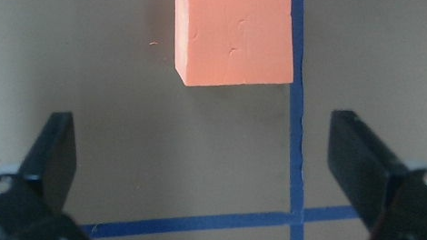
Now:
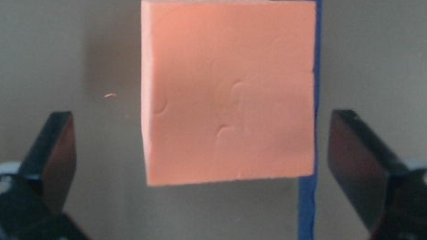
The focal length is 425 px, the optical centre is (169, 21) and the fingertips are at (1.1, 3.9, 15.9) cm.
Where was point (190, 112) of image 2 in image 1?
[212, 39]
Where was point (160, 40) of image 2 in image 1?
out of view
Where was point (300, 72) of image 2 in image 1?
[281, 14]
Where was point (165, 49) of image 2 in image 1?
out of view
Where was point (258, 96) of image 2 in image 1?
[255, 30]
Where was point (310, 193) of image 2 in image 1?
[298, 118]
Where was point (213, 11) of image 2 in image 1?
out of view
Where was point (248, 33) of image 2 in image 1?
out of view
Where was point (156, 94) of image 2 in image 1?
[191, 26]
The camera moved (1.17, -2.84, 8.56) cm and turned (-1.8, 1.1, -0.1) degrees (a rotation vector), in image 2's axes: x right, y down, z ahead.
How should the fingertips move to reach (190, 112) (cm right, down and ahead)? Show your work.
Same point in image 1: (212, 39)
Lens distortion: small
Corrected for the turn = (212, 39) rotated by (1.8, -1.1, 0.1) degrees = (204, 26)
Disparity in y = 26 − 112 = -86 px
Pixels from centre = 26 − 21 = 5 px
Depth = (focal length × move down − pixels from centre × move ahead) ÷ disparity = (425 × (-2.84) − 5 × 8.56) ÷ (-86) = (-1207 − 42.8) ÷ (-86) = -1249.8 ÷ (-86) = 14.5 cm
Right of the camera = (x − centre x) × depth ÷ focal length = (190 − 169) × 14.5 ÷ 425 = 0.7 cm
Down from the camera = (y − centre y) × depth ÷ focal length = (112 − 21) × 14.5 ÷ 425 = 3.1 cm
Offset = (right, down, depth) − fingertips = (0.7, 3.1, 14.5) − (1.1, 3.9, 15.9) = (-0.4, -0.8, -1.4) cm
Would closing now pinch that exact spot? maybe
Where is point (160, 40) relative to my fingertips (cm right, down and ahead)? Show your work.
Same point in image 1: out of view, so can't triangulate
Estimated depth ≈ 14.2 cm
Right of the camera = (x − centre x) × depth ÷ focal length = (160 − 169) × 14.2 ÷ 425 = -0.3 cm
Down from the camera = (y − centre y) × depth ÷ focal length = (40 − 21) × 14.2 ÷ 425 = 0.6 cm
Offset = (right, down, depth) − fingertips = (-0.3, 0.6, 14.2) − (1.1, 3.9, 15.9) = (-1.4, -3.3, -1.7) cm
Would closing now pinch that exact spot? no
